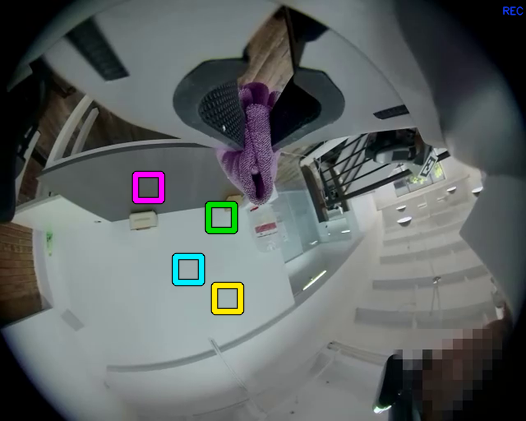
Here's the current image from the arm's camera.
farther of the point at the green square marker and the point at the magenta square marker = the point at the green square marker
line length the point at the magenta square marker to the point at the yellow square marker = 109.6 centimeters
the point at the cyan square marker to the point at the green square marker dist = 56.8 centimeters
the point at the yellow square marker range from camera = 100.6 centimeters
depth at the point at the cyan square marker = 91.7 centimeters
